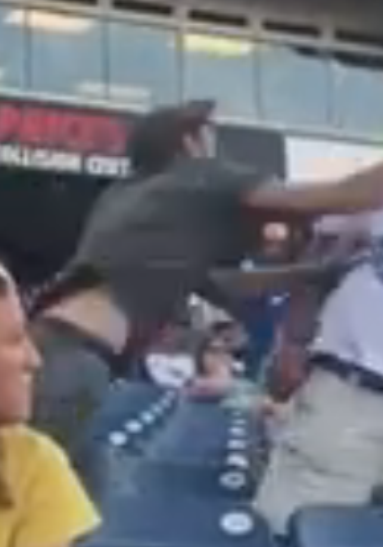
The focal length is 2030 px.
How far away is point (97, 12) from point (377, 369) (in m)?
15.4

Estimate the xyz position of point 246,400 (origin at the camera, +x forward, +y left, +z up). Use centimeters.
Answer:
(913, -25, -57)

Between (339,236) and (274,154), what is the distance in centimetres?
1447

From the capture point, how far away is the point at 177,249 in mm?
4021

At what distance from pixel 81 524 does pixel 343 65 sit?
1767 centimetres

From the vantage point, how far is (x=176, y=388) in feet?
31.7

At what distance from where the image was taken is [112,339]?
3.89 m

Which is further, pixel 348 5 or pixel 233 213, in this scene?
pixel 348 5

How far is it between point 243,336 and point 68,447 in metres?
5.89

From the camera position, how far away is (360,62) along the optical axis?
68.1ft

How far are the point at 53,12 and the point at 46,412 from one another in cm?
1572

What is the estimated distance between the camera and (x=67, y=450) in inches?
150

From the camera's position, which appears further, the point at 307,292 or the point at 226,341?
the point at 226,341

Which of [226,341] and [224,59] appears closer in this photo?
[226,341]

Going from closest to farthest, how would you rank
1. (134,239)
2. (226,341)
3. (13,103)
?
(134,239), (226,341), (13,103)

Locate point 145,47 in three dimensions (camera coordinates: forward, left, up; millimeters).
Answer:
(19525, 445, 2157)

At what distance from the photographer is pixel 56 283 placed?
13.1ft

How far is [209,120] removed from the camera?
439 centimetres

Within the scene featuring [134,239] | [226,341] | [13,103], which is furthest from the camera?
[13,103]

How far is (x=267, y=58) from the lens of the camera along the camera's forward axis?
2013 cm

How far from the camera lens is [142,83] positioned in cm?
1923

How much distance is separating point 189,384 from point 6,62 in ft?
29.5

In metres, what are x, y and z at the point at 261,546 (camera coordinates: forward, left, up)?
(4.46, -0.15, -0.60)
